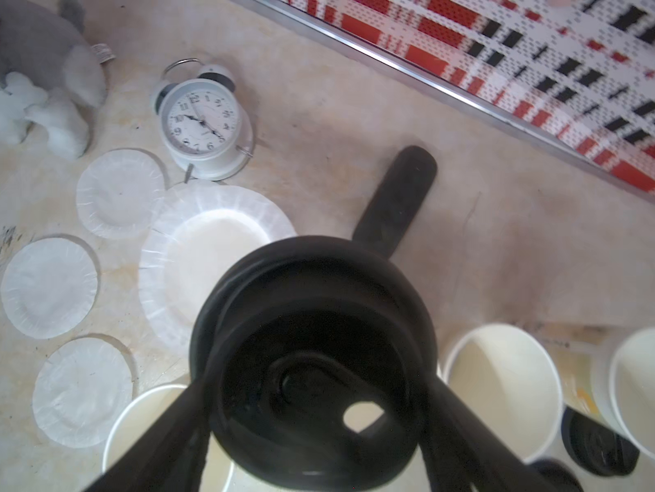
Operator: What's the left-right and up-down distance between where the gripper is pointing and the white alarm clock seen at 203,120? Answer in a sentence.
Robot: Move 5.6 inches left and 2.4 inches up.
Operator: How far forward must the end effector still travel before its fingertips come level with the white alarm clock seen at 203,120? Tell me briefly.
Robot: 12.5 inches ahead.
